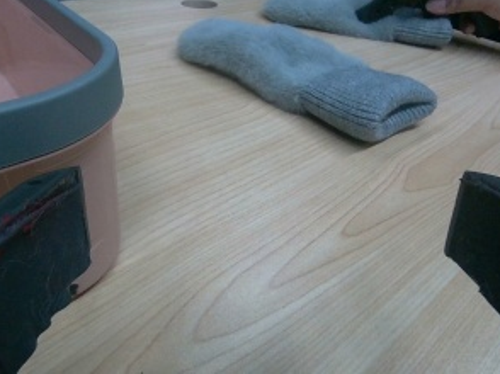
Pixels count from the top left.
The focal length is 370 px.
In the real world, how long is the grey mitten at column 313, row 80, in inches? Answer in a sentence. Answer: Taking its longest dimension, the grey mitten at column 313, row 80 measures about 8.2in.
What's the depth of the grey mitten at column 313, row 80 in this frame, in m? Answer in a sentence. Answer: The estimated depth of the grey mitten at column 313, row 80 from the camera is 0.268m.
